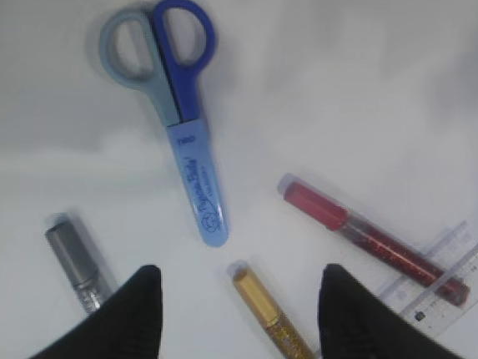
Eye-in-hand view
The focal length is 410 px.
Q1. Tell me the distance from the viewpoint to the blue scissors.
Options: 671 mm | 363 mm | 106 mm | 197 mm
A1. 197 mm

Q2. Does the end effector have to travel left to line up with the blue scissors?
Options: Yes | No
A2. Yes

